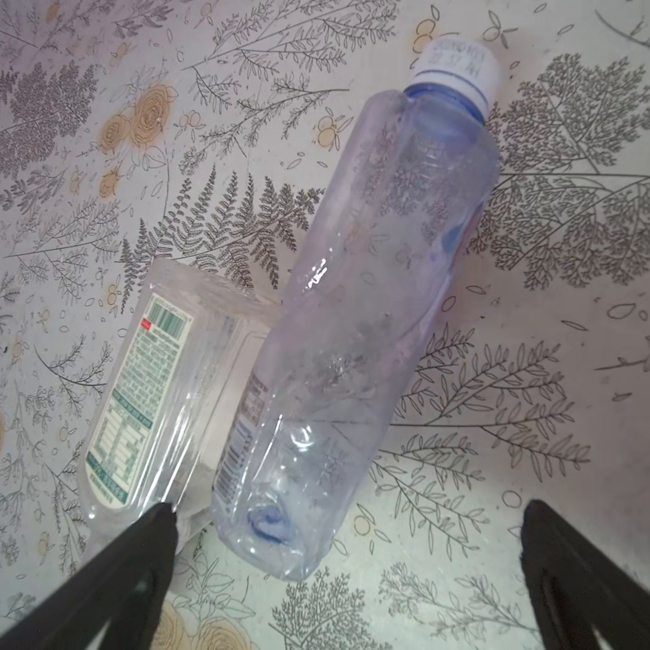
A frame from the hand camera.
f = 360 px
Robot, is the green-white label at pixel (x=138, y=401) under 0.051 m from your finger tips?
no
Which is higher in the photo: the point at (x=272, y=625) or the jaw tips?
the jaw tips
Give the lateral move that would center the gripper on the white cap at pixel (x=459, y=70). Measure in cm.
right: 3.9 cm
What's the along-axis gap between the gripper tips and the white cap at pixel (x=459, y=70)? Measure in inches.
approx. 3.2 in
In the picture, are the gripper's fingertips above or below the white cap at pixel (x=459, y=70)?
below
